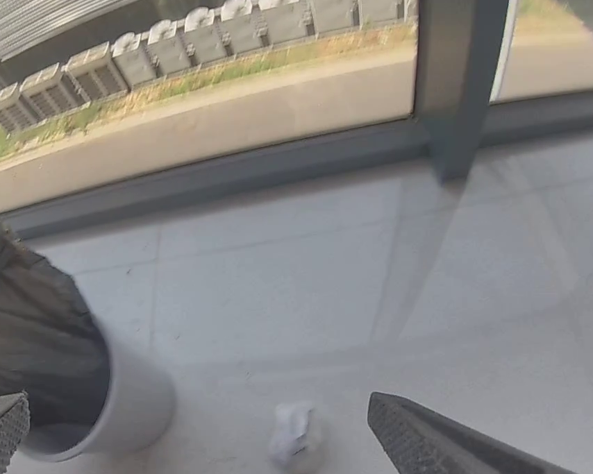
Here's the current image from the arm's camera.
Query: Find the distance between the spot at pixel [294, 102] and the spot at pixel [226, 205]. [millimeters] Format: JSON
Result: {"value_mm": 275}
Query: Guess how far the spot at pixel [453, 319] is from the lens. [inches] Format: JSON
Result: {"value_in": 24.8}
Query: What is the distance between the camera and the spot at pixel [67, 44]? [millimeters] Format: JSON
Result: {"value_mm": 518}
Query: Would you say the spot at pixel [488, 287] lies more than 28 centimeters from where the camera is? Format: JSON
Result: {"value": true}
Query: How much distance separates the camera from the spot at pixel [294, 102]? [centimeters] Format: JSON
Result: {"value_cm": 74.4}
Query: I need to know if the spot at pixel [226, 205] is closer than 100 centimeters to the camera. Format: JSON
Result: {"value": true}
